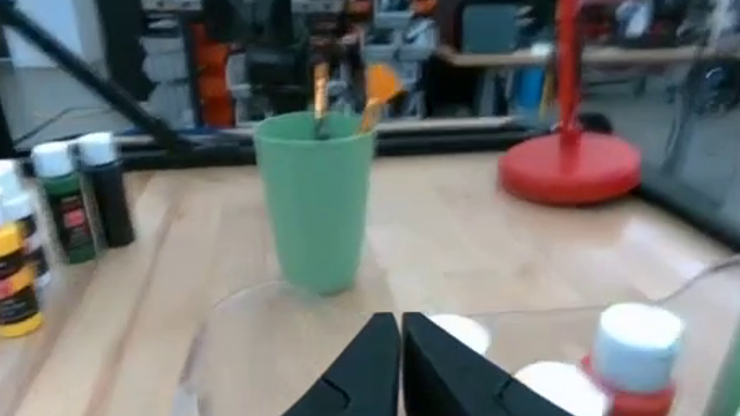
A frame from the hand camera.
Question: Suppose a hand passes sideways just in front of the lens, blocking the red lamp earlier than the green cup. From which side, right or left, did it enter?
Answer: Right.

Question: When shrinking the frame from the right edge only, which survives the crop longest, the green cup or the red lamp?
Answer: The green cup.

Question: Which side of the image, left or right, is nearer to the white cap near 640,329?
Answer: Right.

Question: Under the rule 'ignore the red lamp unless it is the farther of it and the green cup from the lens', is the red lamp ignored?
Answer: No.

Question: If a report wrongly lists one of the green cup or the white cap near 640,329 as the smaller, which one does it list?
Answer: The green cup.

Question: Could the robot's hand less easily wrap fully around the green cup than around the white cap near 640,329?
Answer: Yes.

